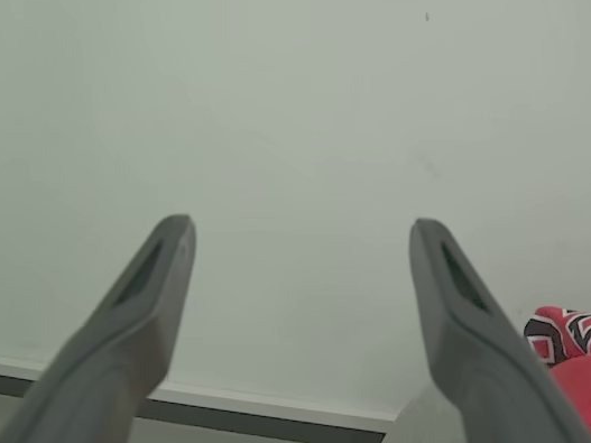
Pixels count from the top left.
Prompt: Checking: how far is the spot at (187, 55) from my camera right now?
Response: 61.9 cm.

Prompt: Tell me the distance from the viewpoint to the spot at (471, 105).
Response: 58.6 cm.

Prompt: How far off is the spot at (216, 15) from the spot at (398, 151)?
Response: 25.2 cm.

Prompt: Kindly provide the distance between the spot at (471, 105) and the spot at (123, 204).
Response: 44.2 cm.

